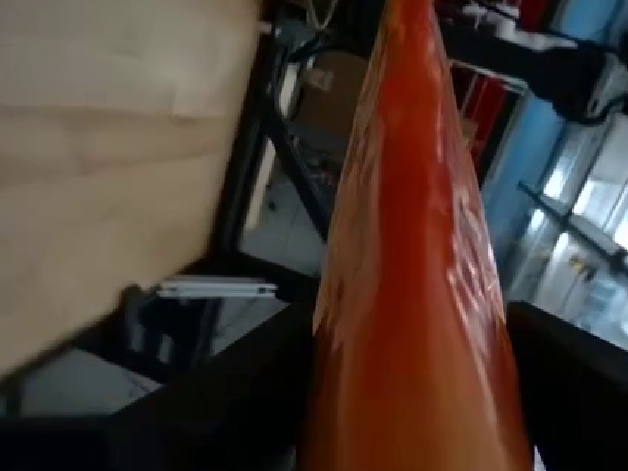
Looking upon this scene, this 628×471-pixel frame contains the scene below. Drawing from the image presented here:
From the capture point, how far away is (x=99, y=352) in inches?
20.27

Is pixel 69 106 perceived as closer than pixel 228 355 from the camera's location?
No

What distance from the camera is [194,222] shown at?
2.034ft

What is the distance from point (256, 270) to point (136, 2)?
384 millimetres

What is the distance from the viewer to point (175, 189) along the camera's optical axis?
534mm

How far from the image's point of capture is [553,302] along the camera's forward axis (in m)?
4.095

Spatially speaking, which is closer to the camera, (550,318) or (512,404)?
(512,404)

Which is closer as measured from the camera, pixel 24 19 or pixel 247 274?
pixel 24 19

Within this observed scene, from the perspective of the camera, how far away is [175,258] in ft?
1.965

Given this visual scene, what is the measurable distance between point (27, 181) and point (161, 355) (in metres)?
0.459

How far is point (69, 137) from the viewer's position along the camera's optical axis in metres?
0.356

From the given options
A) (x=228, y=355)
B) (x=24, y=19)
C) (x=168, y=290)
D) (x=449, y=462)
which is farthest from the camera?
(x=168, y=290)

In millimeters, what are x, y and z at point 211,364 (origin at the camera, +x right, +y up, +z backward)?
(-15, -20, -74)

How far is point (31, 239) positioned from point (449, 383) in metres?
0.365

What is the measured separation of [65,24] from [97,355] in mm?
326

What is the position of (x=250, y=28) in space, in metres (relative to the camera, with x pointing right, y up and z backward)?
(-0.071, 0.238, -0.563)

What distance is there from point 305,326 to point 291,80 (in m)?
0.723

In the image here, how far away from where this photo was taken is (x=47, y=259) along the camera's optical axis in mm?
381

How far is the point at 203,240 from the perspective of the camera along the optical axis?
0.669 meters

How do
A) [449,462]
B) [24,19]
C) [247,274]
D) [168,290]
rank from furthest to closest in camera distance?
1. [247,274]
2. [168,290]
3. [24,19]
4. [449,462]

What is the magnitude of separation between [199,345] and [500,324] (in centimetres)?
70.0

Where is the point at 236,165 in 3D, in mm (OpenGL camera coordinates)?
(-101, 92, -650)

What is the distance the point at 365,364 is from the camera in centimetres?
6.6
